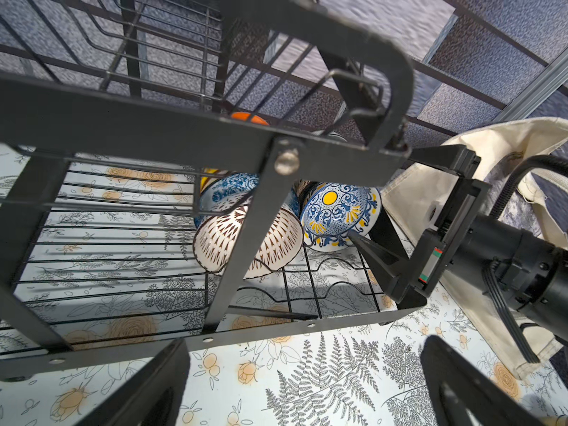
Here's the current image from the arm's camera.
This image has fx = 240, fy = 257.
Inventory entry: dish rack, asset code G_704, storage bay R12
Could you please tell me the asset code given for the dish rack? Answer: G_704
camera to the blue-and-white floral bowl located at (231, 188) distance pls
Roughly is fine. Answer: around 23 centimeters
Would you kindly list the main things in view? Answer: There is a black wire rack holding patterned bowls, a robotic gripper, a cream-coloured fabric item and a botanical-print surface.
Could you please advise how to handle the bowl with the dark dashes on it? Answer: Grip it gently by the rim and lift it slowly so that it doesn't knock against the rack or the neighbouring bowls.
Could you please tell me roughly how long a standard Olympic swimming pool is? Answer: A standard Olympic swimming pool is 50 metres long.
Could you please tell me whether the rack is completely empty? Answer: No, it isn't.
